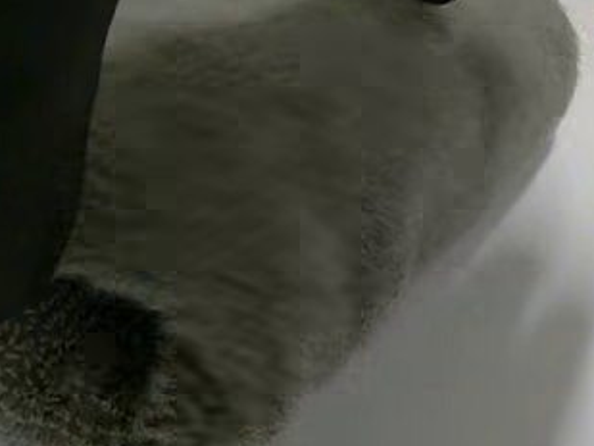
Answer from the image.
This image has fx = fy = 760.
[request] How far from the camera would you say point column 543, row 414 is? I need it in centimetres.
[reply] I'd say 16.6 centimetres.
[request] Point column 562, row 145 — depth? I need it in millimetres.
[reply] The camera is 273 millimetres from point column 562, row 145.
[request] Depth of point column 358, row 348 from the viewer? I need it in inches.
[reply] It's 6.4 inches away.
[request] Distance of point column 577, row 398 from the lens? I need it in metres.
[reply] Roughly 0.174 metres.
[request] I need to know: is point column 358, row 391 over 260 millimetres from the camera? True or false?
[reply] False
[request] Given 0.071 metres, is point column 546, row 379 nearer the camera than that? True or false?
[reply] False
